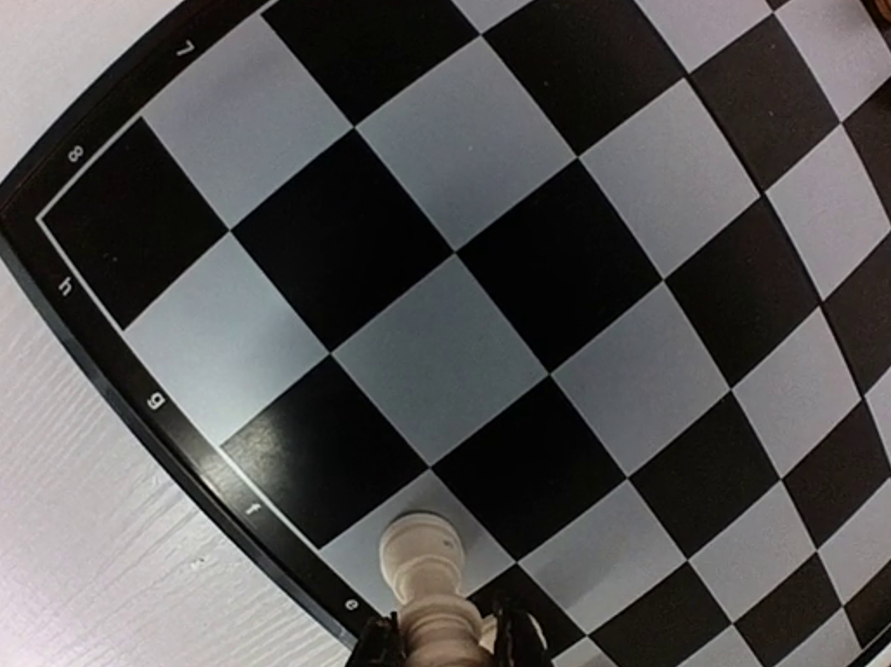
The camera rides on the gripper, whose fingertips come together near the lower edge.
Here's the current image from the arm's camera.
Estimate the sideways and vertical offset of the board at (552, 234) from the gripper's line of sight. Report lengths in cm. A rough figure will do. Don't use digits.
Two centimetres right and five centimetres up
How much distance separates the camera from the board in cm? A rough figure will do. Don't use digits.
Twelve centimetres
